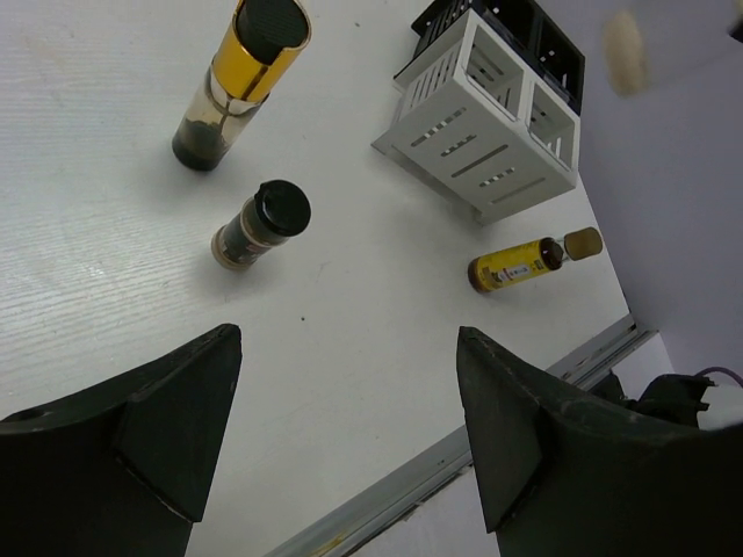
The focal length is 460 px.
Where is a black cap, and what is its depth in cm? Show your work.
Position in the image: (282, 203)
Endpoints: (282, 180), (282, 236)
Apparent size = 236 − 180 = 56 px
Real size ≈ 3.9 cm
Distance = focal length × real size ÷ apparent size = 460 × 3.9 ÷ 56 = 32.0 cm
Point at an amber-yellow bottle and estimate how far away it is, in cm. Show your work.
Position in the image: (493, 272)
Endpoints: (469, 279), (601, 239)
Apparent size = √((601 − 469)² + (279 − 239)²) = 138 px
Real size ≈ 15.5 cm
Distance = focal length × real size ÷ apparent size = 460 × 15.5 ÷ 138 = 51.7 cm
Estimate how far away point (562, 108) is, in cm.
51.2
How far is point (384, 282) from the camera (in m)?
0.480
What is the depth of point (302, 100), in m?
0.471
